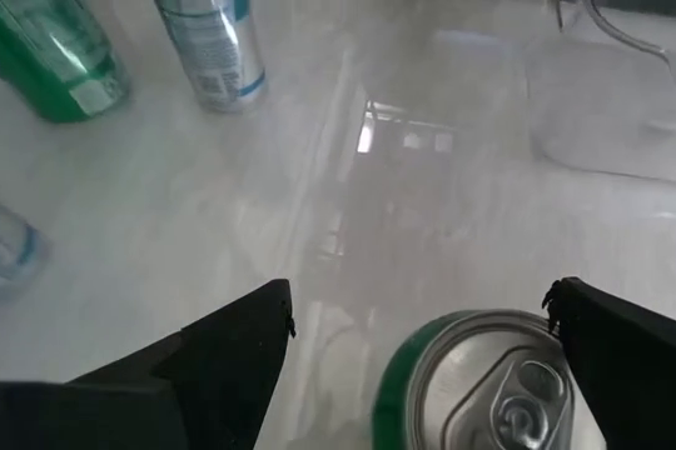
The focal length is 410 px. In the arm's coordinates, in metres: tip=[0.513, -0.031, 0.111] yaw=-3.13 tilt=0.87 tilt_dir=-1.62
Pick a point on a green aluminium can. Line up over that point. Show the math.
Green aluminium can: at (44, 43)
Going straight down, the gripper lands at: (389, 372)
Gap right in the image ≈ -0.198 m
Gap up in the image ≈ 0.162 m
Image right, in the arm's axes = (cos(yaw), sin(yaw)) = (cos(-3.13), sin(-3.13)) = (-1.000, -0.012)
Image up, in the arm's axes = (-sin(yaw), cos(yaw)) = (0.012, -1.000)
Move = gap right · image right + gap up · image up = -0.198 · (-1.000, -0.012) + 0.162 · (0.012, -1.000) = (0.200, -0.160) m
Target = tip + move = (0.513, -0.031) + (0.200, -0.160) = (0.713, -0.191) m
Length of the move = √(0.200² + (-0.160)²) = 0.256 m
Lined up already (within 0.02 m)? 0.256 ≥ 0.02, so no
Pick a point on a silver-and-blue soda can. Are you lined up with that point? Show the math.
Silver-and-blue soda can: at (208, 24)
Going straight down, the gripper lands at: (389, 372)
Gap right in the image ≈ -0.111 m
Gap up in the image ≈ 0.181 m
Image right, in the arm's axes = (cos(yaw), sin(yaw)) = (cos(-3.13), sin(-3.13)) = (-1.000, -0.012)
Image up, in the arm's axes = (-sin(yaw), cos(yaw)) = (0.012, -1.000)
Move = gap right · image right + gap up · image up = -0.111 · (-1.000, -0.012) + 0.181 · (0.012, -1.000) = (0.113, -0.180) m
Target = tip + move = (0.513, -0.031) + (0.113, -0.180) = (0.626, -0.211) m
Length of the move = √(0.113² + (-0.180)²) = 0.213 m
Lined up (within 0.02 m)? 0.213 ≥ 0.02, so no
